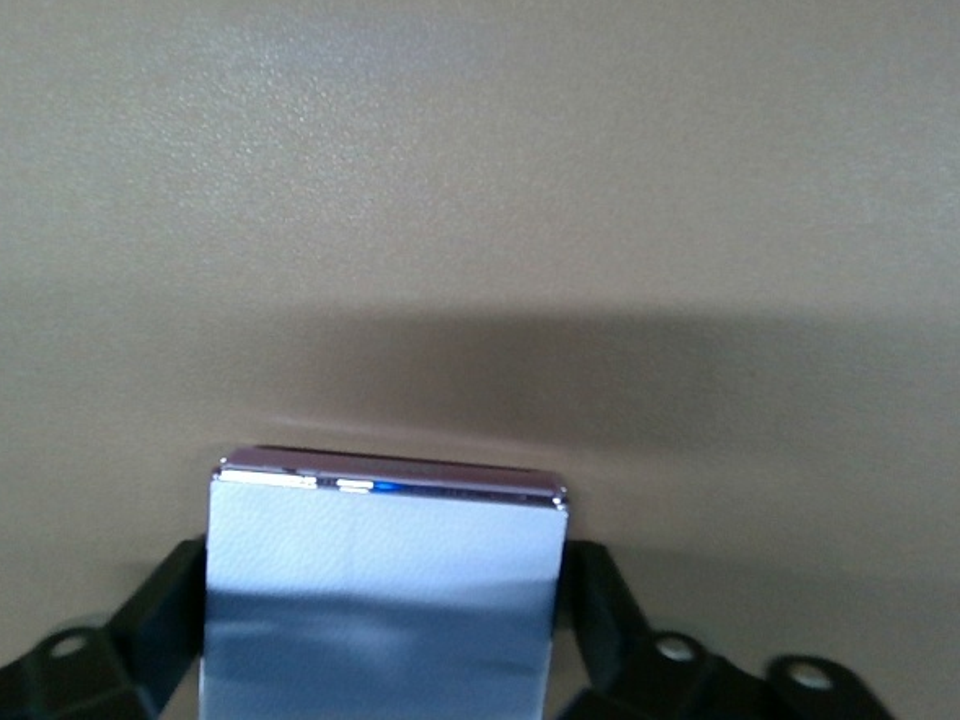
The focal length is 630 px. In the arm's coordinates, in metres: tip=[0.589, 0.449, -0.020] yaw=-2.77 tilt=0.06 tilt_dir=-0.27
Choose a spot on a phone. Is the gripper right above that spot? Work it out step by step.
Phone: pixel (387, 590)
Spot straight below the gripper: (401, 560)
Offset right in the image: about 0.000 m
Offset up in the image: about 0.006 m (measured in the arm's xy plane; from this camera angle, the point appears below the landing spot)
Image right, in the arm's axes = (cos(yaw), sin(yaw)) = (cos(-2.77), sin(-2.77)) = (-0.932, -0.363)
Image up, in the arm's axes = (-sin(yaw), cos(yaw)) = (0.363, -0.932)
Move = offset right * image right + offset up * image up = 0.000 * (-0.932, -0.363) + 0.006 * (0.363, -0.932) = (0.002, -0.006) m
Goal = tip + move = (0.589, 0.449) + (0.002, -0.006) = (0.591, 0.443) m
Distance to move = sqrt(0.002^2 + (-0.006)^2) = 0.006 m
Lined up (within 0.02 m)? 0.006 < 0.02, so yes
